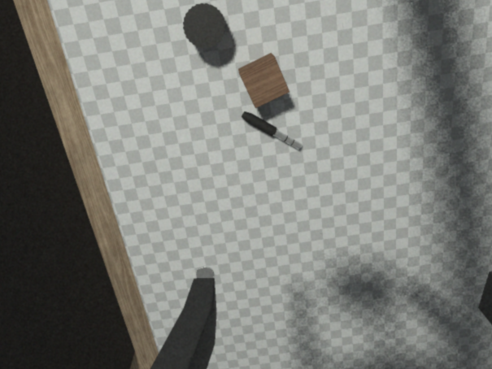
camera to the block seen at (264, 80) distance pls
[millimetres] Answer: 322 millimetres.
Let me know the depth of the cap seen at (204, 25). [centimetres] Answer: 30.4 centimetres.
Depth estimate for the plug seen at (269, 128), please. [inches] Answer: 14.3 inches.
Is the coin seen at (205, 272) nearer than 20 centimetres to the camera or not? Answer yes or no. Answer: No.
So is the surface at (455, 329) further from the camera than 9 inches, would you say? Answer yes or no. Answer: Yes.
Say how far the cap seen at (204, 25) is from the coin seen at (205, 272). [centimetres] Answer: 25.7 centimetres.
